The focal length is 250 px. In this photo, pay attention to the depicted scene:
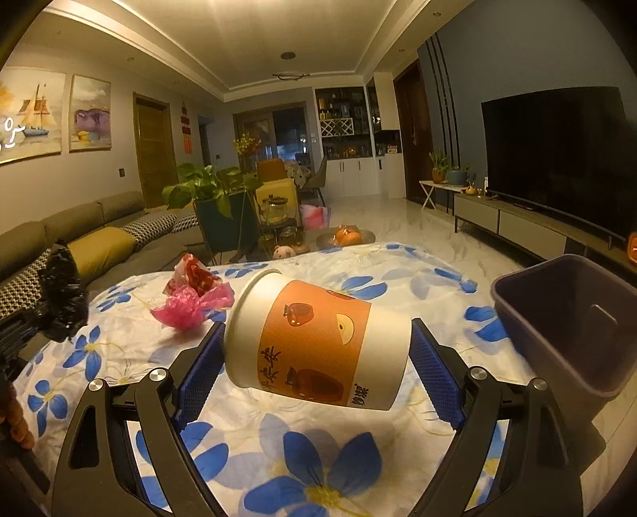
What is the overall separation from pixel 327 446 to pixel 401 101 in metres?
4.645

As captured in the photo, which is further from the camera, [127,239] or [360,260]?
[127,239]

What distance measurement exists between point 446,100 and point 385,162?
78.14 inches

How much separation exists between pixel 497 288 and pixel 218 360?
1.034ft

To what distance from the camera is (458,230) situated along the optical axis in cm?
217.5

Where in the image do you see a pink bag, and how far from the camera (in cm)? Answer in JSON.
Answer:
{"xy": [187, 310], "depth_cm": 27.2}

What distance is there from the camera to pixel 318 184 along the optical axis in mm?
3522

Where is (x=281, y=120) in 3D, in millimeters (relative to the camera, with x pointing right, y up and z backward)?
(-721, 2852, -4382)

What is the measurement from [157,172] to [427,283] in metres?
3.408

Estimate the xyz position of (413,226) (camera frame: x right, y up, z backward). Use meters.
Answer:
(1.027, 0.366, -2.465)

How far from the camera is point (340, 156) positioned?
460.2 centimetres

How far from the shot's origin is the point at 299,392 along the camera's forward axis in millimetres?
96

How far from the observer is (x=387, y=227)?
257.1cm

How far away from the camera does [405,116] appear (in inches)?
136.92

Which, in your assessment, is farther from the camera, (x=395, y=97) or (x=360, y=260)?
(x=395, y=97)

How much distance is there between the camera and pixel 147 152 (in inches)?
92.37

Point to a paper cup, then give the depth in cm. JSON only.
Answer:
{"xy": [315, 338], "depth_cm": 9.5}

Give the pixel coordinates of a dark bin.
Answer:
(565,318)

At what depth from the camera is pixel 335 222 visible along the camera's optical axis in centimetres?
303.5
